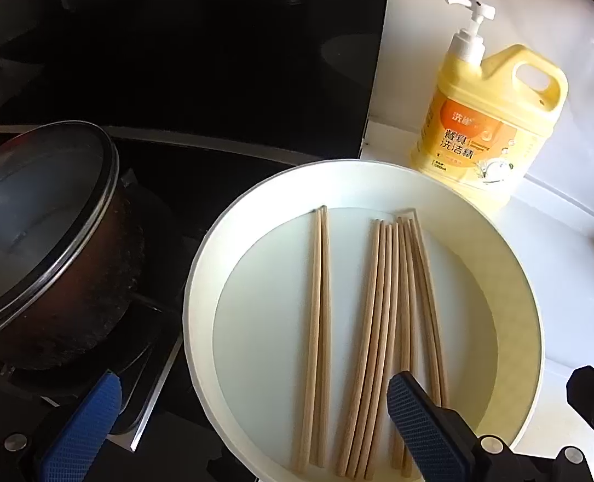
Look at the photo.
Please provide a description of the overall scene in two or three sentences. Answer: The photo shows a kitchen area in which a round, pale basin holds several wooden chopsticks. A pot with a transparent lid rests on a black stove to the left, and a yellow bottle with a pump top stands on a white counter at the upper right. Parts of a gripper with blue pads are visible along the lower edge.
Depth of the point at (205, 105) from the viewer? Reply in plain English. Answer: Maybe 38.7 centimetres.
Which sits in front relative to the camera, the point at (474, 442) or the point at (143, 442)? Reply in plain English. Answer: The point at (474, 442).
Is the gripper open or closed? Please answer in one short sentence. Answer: The gripper is open.
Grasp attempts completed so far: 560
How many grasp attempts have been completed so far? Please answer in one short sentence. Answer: A total of 560 grasp attempts have been completed.
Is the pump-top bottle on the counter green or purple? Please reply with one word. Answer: Yellow.
